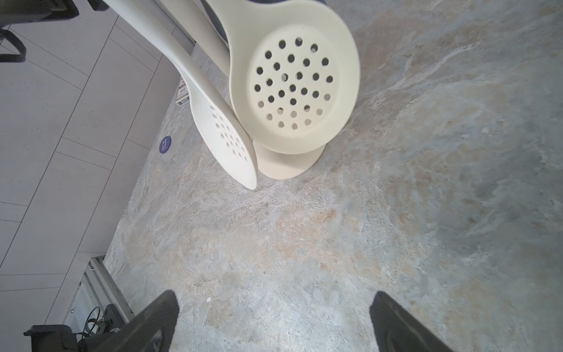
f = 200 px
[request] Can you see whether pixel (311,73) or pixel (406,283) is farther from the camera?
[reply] Pixel (406,283)
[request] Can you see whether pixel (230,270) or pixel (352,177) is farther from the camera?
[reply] Pixel (230,270)
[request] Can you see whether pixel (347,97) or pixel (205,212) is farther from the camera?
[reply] Pixel (205,212)
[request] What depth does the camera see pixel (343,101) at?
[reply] 17.0 centimetres
